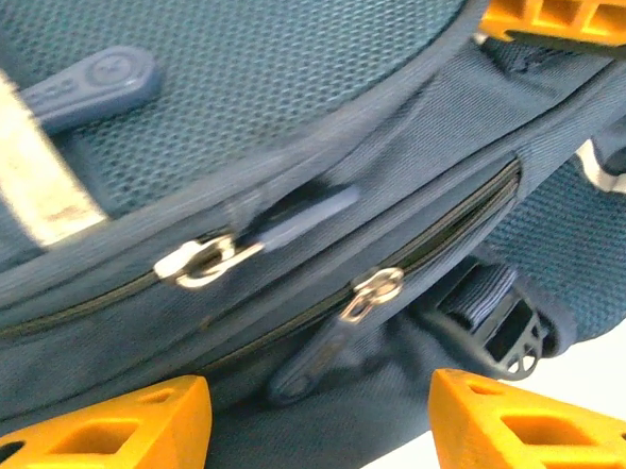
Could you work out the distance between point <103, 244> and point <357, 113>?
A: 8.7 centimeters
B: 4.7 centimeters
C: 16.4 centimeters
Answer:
B: 4.7 centimeters
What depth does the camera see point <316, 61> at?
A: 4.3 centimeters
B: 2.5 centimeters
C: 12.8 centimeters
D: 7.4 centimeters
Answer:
D: 7.4 centimeters
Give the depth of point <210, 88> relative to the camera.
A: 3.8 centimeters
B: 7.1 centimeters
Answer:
B: 7.1 centimeters
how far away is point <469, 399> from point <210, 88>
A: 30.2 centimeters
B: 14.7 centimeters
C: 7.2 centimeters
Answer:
C: 7.2 centimeters
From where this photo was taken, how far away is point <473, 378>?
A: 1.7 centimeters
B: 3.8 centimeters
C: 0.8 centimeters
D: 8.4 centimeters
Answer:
D: 8.4 centimeters
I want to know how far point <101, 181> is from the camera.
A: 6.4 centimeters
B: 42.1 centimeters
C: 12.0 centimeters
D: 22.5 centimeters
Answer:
A: 6.4 centimeters
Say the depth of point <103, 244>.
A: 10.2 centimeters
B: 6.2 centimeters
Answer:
B: 6.2 centimeters
